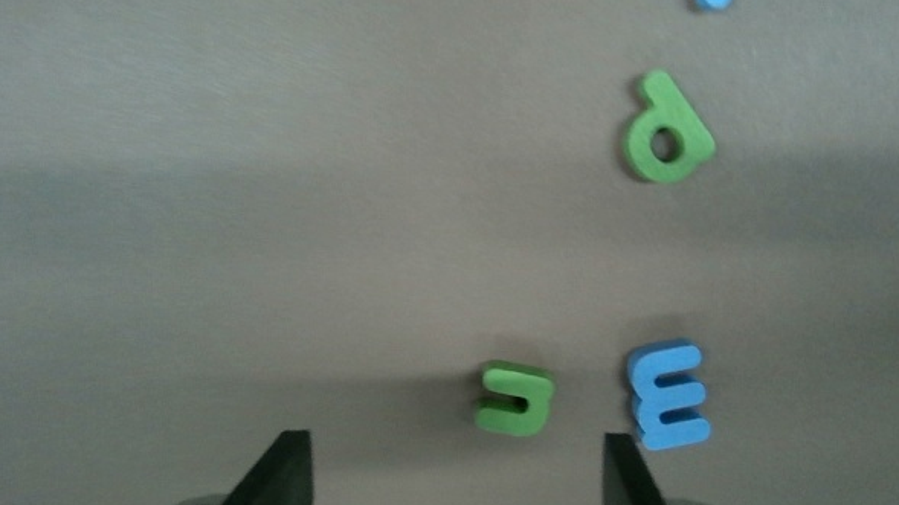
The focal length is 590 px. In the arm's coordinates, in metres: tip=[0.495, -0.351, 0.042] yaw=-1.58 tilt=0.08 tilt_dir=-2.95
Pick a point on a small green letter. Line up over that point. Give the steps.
Small green letter: at (530, 385)
Where the gripper would land: (462, 406)
Error right in the picture ≈ 0.024 m
Error up in the picture ≈ 0.011 m
Picture right, in the arm's axes = (cos(yaw), sin(yaw)) = (cos(-1.58), sin(-1.58)) = (-0.009, -1.000)
Picture up, in the arm's axes = (-sin(yaw), cos(yaw)) = (1.000, -0.009)
Move = error right * picture right + error up * picture up = 0.024 * (-0.009, -1.000) + 0.011 * (1.000, -0.009) = (0.011, -0.024) m
Target = tip + move = (0.495, -0.351) + (0.011, -0.024) = (0.506, -0.375) m
Distance to move = sqrt(0.011^2 + (-0.024)^2) = 0.026 m
Already lined up (within 0.02 m)? 0.026 >= 0.02, so no
